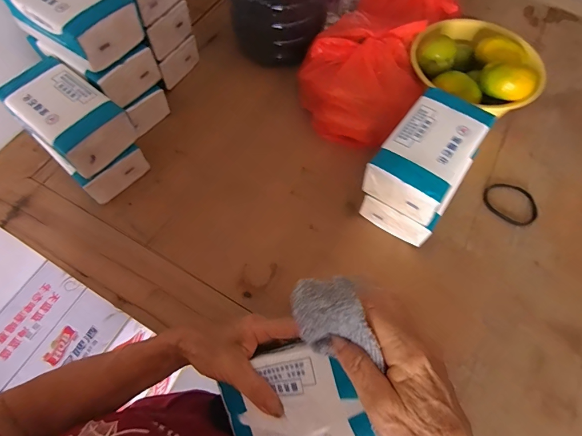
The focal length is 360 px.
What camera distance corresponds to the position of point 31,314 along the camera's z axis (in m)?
0.682

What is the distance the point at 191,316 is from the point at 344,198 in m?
0.262

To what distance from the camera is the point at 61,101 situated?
0.437 metres

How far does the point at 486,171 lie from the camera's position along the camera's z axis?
546mm

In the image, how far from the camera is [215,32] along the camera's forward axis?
0.678 metres

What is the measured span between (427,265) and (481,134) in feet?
0.560

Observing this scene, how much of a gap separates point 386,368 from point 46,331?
69.7cm

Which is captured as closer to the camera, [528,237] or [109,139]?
[109,139]

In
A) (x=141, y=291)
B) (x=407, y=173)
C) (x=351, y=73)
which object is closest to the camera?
(x=407, y=173)

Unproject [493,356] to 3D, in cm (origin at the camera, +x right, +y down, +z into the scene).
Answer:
(23.3, 16.0, 41.7)

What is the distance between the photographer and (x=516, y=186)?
534 mm

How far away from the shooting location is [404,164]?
40.8 cm

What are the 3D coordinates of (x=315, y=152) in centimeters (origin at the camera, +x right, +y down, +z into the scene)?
(3.7, -10.2, 55.2)

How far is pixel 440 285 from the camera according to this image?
0.452m

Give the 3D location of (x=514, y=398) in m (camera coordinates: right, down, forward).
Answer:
(0.248, 0.200, 0.404)

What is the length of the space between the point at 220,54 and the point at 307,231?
383mm

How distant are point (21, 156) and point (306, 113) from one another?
450mm

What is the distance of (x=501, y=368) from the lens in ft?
1.353

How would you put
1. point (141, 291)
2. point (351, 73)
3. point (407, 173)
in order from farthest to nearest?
point (351, 73) → point (141, 291) → point (407, 173)

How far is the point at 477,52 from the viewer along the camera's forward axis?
21.26 inches

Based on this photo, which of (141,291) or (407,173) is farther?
(141,291)

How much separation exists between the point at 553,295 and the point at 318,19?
0.538 meters
